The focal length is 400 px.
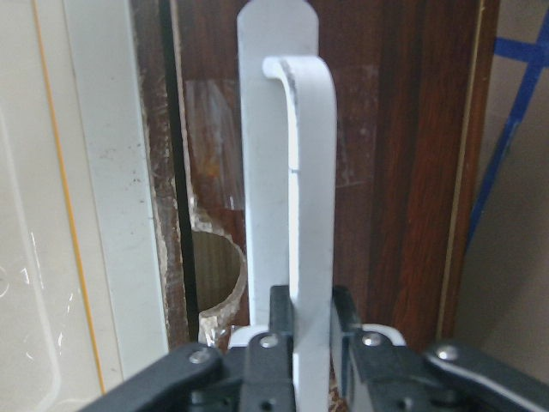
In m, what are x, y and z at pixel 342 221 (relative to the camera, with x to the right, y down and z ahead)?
(0.026, 0.007, 0.167)

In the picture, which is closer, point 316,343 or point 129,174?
point 316,343

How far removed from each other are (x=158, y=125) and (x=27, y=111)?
0.06 metres

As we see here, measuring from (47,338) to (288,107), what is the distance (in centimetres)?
19.3

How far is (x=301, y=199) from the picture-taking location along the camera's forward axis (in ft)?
0.40

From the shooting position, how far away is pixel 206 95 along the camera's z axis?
139 mm

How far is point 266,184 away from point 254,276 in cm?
3.8

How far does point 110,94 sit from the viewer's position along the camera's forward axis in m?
0.19

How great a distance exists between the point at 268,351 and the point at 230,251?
12.3cm

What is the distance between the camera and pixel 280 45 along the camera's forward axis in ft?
0.45

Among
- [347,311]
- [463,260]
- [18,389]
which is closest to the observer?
[347,311]

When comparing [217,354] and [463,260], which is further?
[463,260]

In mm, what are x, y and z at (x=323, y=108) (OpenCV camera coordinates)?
(12, -28, 116)

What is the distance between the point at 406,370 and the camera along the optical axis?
0.09 metres

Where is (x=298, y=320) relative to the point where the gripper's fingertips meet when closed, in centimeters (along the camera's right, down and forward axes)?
(-0.6, 0.1, -2.3)

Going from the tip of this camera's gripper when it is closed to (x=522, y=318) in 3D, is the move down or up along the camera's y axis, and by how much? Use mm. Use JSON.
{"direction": "down", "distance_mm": 32}

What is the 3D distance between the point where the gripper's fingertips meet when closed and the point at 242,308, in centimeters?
3.0

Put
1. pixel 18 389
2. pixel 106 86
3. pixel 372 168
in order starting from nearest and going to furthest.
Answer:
pixel 372 168, pixel 106 86, pixel 18 389

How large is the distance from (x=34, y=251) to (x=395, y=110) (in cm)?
21.0

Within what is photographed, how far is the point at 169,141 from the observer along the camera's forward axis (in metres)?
0.20

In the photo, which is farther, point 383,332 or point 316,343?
point 316,343

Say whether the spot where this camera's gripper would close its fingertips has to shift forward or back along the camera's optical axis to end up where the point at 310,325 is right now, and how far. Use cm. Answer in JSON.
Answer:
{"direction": "back", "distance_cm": 2.1}

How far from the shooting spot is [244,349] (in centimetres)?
10.9

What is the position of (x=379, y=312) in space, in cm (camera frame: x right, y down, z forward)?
(6.8, 7.4, 27.6)

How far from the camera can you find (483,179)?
263mm

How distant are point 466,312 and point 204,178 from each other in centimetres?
23.9

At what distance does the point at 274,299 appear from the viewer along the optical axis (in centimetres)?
13.9
